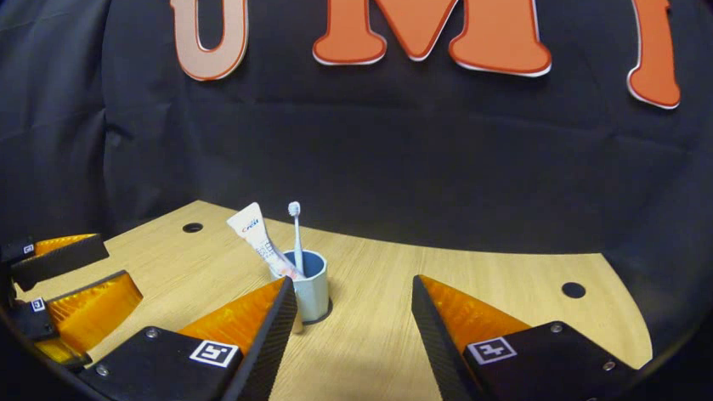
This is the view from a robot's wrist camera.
How far from the tube at [257, 242] is the surface at [481, 180]?
A) 52.8 cm B) 74.7 cm C) 26.4 cm D) 37.3 cm
D
How far is the surface at [336, 358] away from the cup at [313, 290]?
A) 4.7 cm B) 12.1 cm C) 7.5 cm D) 19.5 cm
B
What's the distance between the surface at [365, 123] and the surface at [226, 36]?
A) 36.3 cm B) 56.0 cm
A
Give me the range from the camera to the surface at [580, 132].
A) 21.0 cm B) 13.6 cm C) 50.4 cm D) 32.6 cm
D
How far from the camera would you say the tube at [257, 242] is?
A) 31.9 cm B) 16.3 cm
A
Depth comparison between the cup at [313, 290] and the surface at [348, 159]: which is farther?
A) the cup at [313, 290] B) the surface at [348, 159]
B
From where this photo was taken, how far away is the surface at [226, 36]?
A) 22.4 cm B) 75.5 cm C) 12.2 cm D) 41.1 cm
D
